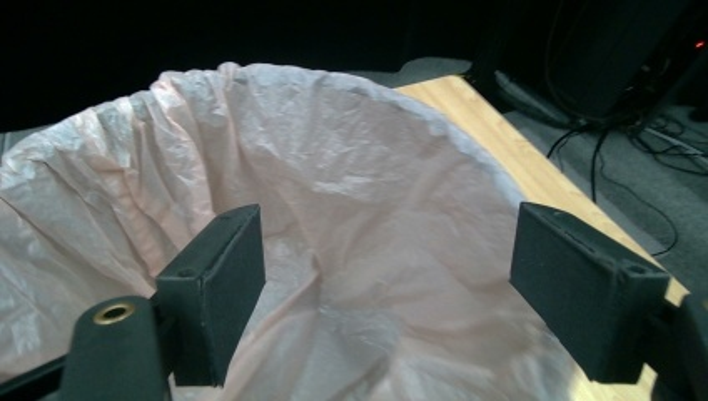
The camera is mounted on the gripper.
- Which is nearer to us in this shot, the spot at pixel (488, 111) or the spot at pixel (351, 166)?
- the spot at pixel (351, 166)
- Distance of the spot at pixel (581, 350) from the lens in cm?
- 7.5 cm
- Camera distance of the spot at pixel (72, 226) in cm?
- 18.8 cm
- What distance separates the spot at pixel (613, 186) from the camera in cm?
- 146.2 cm
- Depth estimate for the spot at pixel (632, 79), please. Report lengths in cm.
- 140.4 cm
- Let me check the distance from the spot at pixel (613, 186) to the spot at pixel (610, 311). Report lengths in cm.
- 172.3 cm
